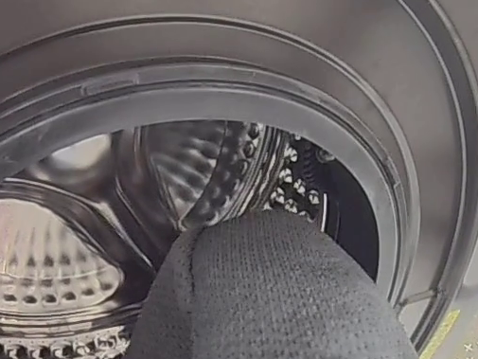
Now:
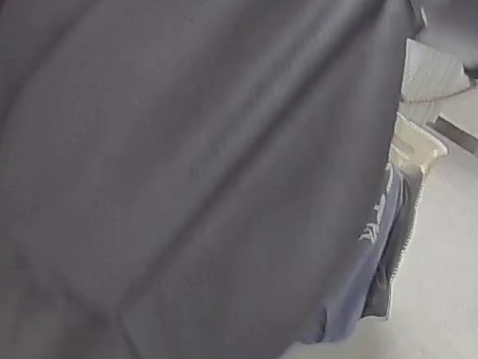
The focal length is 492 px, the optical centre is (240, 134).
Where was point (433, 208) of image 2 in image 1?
out of view
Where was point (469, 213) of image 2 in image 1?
out of view
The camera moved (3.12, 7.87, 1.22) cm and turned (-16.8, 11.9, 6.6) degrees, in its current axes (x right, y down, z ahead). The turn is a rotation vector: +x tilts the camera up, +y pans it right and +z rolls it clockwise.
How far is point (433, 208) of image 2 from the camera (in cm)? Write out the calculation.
In image 1: out of view, so can't triangulate
Depth: about 157.4 cm
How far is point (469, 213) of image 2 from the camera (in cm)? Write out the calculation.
In image 1: out of view, so can't triangulate
Depth: about 164.0 cm
